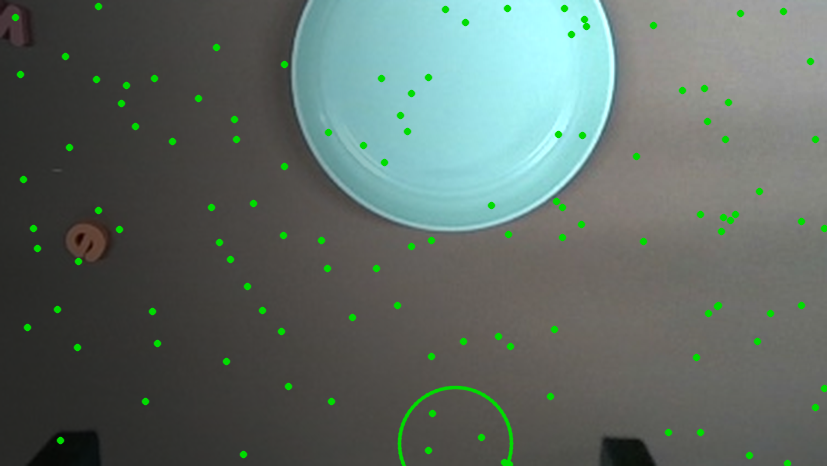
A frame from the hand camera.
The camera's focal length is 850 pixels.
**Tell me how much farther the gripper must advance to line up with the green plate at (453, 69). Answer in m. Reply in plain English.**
Approximately 0.387 metres.

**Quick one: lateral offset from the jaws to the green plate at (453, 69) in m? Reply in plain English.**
Roughly 0.039 metres right.

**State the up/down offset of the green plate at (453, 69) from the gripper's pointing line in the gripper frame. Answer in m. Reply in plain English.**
Jog 0.064 metres up.

